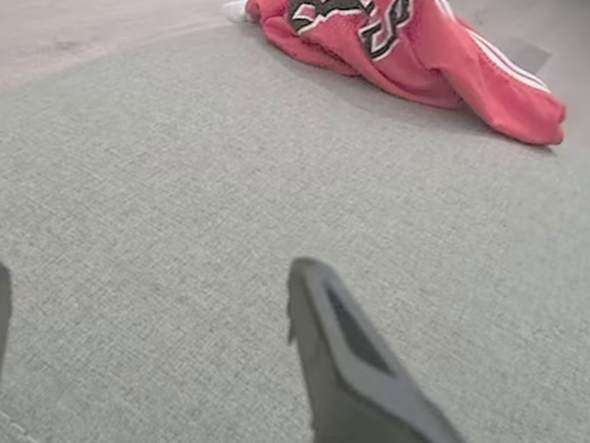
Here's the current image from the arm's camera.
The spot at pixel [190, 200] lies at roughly 11.8 in from the camera.
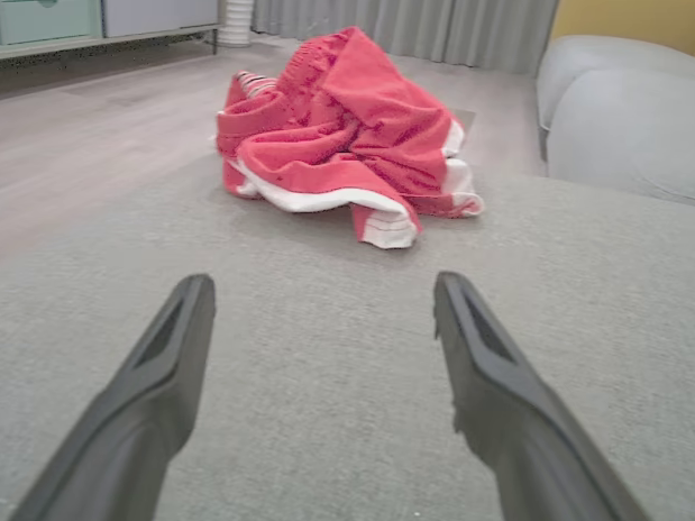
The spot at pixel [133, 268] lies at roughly 12.3 in from the camera.
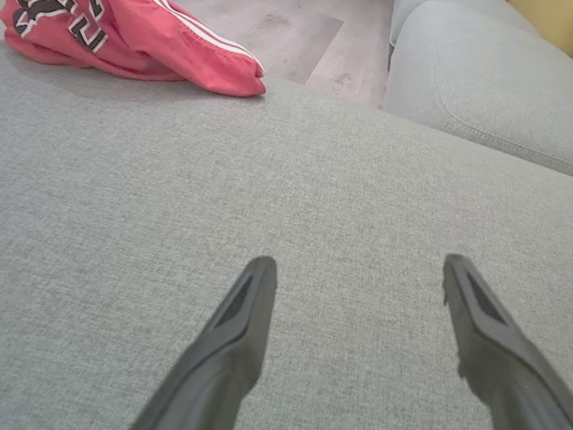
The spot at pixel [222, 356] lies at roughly 3.1 in from the camera.
